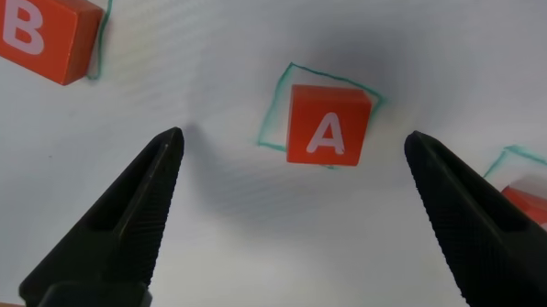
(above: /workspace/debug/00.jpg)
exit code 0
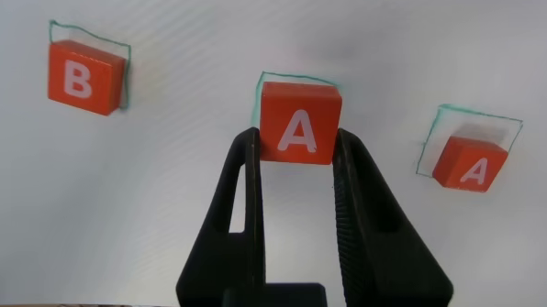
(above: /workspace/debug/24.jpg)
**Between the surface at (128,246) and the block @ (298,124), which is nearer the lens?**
The block @ (298,124)

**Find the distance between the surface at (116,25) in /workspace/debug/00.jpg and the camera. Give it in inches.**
Around 4.3 inches

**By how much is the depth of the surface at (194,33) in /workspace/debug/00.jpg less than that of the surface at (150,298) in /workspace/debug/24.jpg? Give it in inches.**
5.1 inches

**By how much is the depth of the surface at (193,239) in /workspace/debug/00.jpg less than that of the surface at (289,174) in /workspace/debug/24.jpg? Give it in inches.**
1.1 inches

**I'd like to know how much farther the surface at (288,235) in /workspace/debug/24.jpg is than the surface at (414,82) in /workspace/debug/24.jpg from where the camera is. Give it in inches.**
Around 1.9 inches

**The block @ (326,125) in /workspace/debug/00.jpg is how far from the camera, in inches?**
Around 4.5 inches

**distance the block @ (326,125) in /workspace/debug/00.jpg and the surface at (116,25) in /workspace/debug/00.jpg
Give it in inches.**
Around 3.5 inches

